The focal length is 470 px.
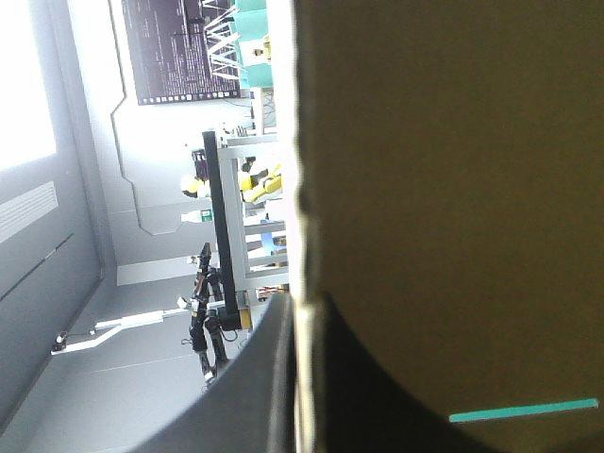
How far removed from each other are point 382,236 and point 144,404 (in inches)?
156.14

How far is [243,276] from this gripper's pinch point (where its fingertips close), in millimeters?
1890

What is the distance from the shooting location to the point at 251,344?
0.292 feet

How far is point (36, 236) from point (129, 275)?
1.18 m

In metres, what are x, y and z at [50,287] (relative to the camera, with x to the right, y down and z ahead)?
(-2.111, 0.719, 4.017)

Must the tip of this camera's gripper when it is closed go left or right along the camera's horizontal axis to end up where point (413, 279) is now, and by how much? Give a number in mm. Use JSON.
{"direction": "right", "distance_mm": 25}

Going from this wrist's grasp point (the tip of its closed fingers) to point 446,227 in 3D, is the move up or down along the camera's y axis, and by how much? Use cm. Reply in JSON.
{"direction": "up", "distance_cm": 2.6}

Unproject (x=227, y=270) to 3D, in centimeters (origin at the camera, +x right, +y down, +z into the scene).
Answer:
(-29.3, 28.0, 194.0)

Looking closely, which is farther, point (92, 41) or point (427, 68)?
point (92, 41)

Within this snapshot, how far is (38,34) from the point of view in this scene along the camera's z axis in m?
4.04

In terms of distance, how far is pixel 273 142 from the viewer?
2.22 meters

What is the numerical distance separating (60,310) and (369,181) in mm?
4658

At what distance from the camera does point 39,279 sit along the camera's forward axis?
3.88m

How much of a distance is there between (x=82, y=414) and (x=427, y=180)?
4062 mm

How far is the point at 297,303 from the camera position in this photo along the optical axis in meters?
0.11

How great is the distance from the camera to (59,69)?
4321 mm

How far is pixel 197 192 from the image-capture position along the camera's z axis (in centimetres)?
297.2

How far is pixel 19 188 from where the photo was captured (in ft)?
12.20

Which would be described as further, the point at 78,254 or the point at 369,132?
the point at 78,254

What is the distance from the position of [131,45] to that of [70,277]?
2222 mm

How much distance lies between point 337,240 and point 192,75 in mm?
4767

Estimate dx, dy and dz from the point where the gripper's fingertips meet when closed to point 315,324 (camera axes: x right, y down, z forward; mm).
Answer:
(2, -6, -22)

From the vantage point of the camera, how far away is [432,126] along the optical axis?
10.0cm

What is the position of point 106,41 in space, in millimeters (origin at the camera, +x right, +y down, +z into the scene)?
(-1772, -1491, 4348)
